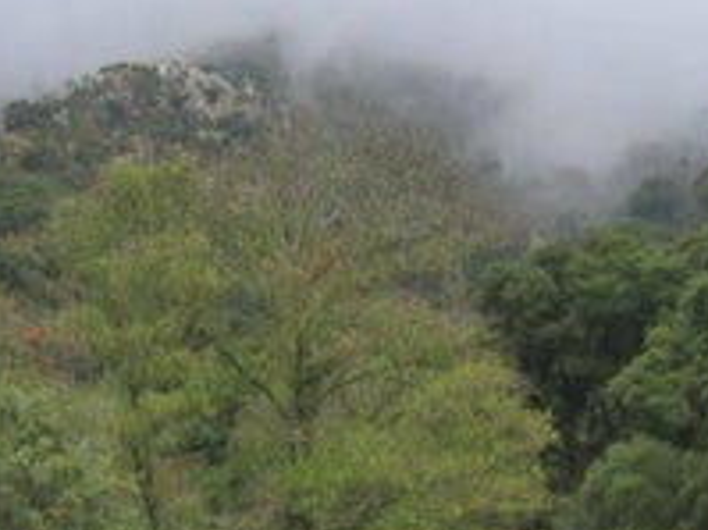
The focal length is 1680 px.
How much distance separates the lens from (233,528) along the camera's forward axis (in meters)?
28.2

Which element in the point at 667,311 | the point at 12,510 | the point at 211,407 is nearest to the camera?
the point at 12,510

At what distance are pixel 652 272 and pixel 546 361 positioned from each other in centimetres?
537

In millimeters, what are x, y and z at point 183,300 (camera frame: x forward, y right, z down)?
(30842, -2993, 658)

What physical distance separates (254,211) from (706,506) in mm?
14854

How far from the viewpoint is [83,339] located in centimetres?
3045

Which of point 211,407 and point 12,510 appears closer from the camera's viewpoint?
point 12,510

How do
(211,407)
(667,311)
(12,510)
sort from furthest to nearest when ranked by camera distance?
(667,311) → (211,407) → (12,510)

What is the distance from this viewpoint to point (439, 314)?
119ft

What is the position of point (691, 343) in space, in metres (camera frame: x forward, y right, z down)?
(41.88, 8.51, 1.95)

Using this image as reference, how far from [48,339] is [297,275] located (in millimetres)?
4834

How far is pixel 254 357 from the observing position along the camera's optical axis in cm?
3361

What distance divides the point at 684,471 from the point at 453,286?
8.28 metres

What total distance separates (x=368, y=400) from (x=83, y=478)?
1629cm

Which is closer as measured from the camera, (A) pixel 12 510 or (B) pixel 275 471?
(A) pixel 12 510

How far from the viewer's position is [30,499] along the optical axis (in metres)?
17.8

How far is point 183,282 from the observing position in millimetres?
30446

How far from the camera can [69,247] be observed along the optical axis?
104 ft

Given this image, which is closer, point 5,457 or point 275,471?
point 5,457

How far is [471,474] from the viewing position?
3171 centimetres

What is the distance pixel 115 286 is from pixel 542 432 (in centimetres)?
975

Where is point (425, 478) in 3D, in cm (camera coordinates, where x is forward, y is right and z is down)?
(3081, 129, 391)

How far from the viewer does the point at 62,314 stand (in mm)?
31186
